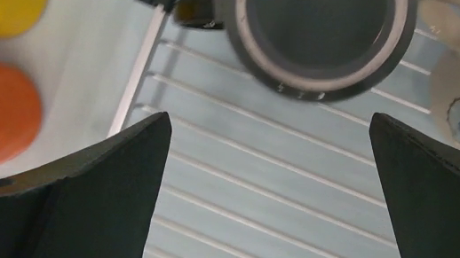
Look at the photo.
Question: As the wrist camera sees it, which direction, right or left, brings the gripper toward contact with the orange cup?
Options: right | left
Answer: left

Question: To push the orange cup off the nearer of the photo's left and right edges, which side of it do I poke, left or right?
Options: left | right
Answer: right

